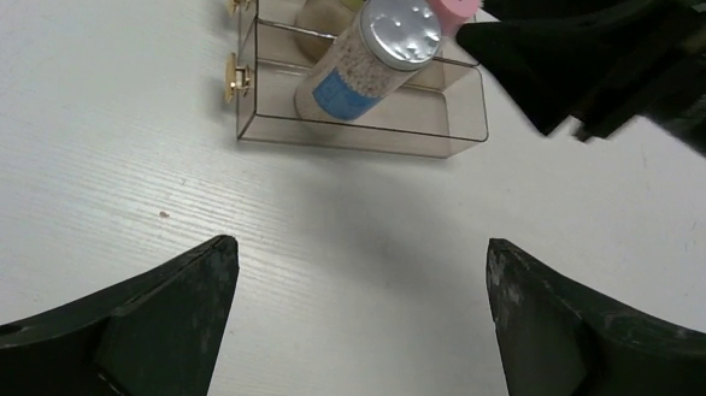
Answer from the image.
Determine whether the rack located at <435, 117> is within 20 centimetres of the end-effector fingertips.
no
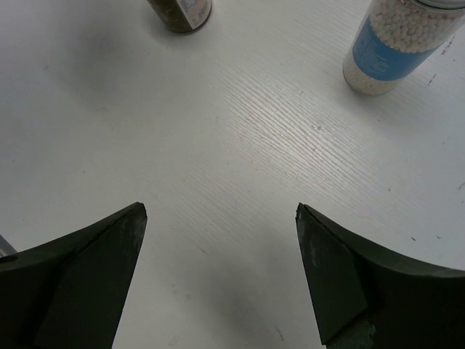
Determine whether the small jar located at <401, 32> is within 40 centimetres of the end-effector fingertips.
yes
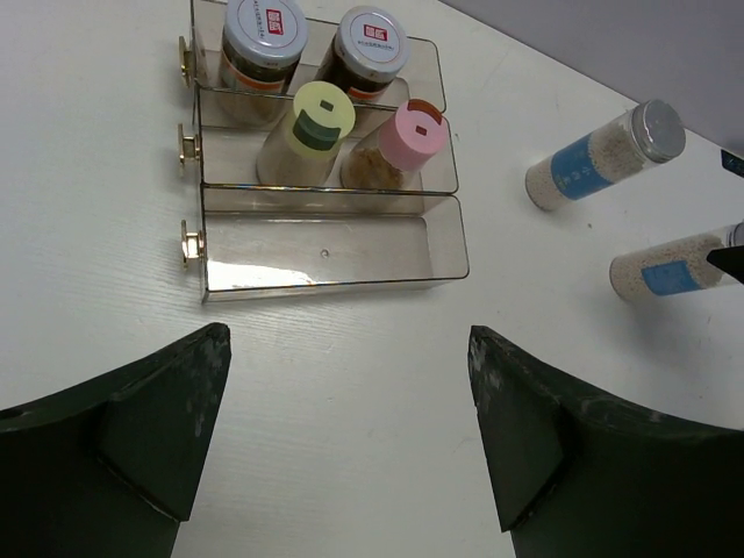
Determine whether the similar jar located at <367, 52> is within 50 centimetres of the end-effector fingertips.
yes
